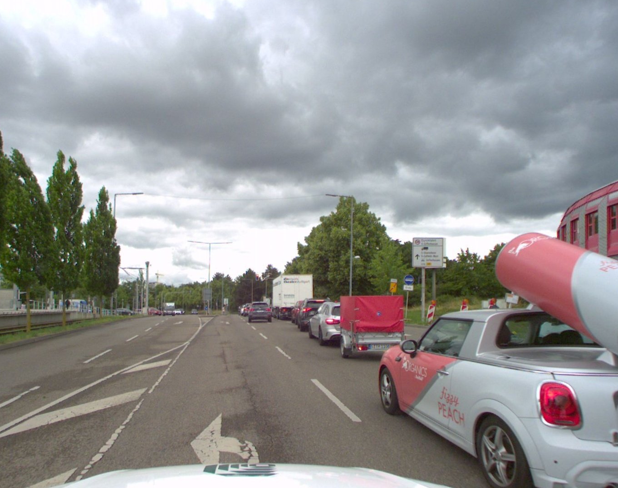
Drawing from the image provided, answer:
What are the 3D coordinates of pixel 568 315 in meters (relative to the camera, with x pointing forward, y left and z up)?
(3.76, -1.96, -0.57)

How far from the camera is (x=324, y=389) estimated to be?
23.6ft

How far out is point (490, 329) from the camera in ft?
14.0

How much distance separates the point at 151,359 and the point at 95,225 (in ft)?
89.3

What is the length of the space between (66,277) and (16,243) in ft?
13.7

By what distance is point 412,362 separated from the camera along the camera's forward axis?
5189mm

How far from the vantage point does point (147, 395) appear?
21.0 feet

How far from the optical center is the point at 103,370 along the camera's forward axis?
8.65 metres

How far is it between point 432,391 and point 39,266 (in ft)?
62.9

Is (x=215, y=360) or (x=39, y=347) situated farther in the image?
(x=39, y=347)

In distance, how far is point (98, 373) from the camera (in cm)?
832

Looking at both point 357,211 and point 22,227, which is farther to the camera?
point 357,211

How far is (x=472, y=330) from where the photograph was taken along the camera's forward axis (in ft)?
14.4

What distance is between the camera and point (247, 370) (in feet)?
29.9

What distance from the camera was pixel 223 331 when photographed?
20.6 meters

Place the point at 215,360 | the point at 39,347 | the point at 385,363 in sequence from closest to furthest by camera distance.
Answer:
the point at 385,363, the point at 215,360, the point at 39,347

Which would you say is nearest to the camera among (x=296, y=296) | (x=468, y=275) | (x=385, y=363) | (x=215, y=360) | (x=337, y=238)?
(x=385, y=363)

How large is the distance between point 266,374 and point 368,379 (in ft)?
6.55

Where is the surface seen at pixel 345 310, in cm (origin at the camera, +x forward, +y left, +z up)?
(1189, -87, -178)

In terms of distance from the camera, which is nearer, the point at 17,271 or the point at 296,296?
the point at 17,271

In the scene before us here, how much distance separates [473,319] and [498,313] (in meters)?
0.27

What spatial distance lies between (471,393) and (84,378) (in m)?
6.85

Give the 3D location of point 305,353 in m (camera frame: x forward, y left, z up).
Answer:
(12.08, 0.17, -3.02)
